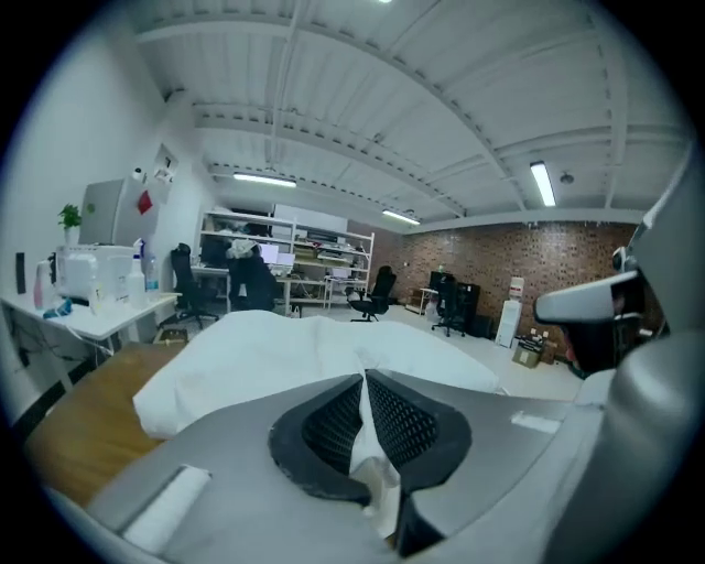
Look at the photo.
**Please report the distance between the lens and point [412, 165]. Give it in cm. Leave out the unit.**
230.5

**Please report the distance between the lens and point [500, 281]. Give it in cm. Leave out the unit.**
273.7

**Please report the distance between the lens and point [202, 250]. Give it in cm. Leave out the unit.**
232.0

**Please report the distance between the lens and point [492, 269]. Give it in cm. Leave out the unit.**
289.9

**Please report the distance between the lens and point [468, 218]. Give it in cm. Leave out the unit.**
334.0

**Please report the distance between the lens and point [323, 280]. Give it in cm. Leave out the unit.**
382.8

